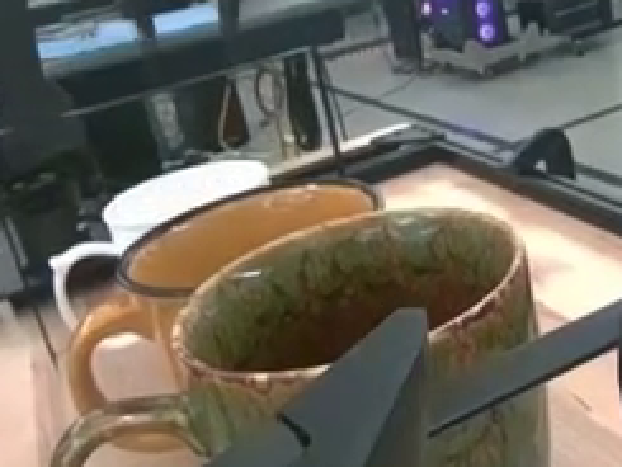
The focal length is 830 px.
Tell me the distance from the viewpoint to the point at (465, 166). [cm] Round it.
79
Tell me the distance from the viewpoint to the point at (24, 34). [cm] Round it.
66
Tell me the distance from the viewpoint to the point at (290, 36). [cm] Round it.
118
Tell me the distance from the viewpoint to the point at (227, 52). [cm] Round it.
114
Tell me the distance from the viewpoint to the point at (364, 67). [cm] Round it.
559
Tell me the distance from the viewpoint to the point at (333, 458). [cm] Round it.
7
